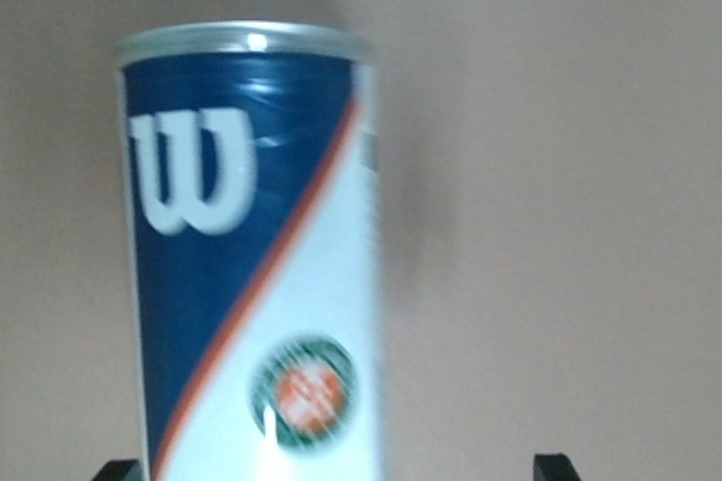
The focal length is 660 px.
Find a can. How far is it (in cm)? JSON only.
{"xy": [245, 113], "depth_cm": 13.1}
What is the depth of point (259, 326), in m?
0.134
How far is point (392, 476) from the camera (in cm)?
25.0
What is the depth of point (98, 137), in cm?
22.8
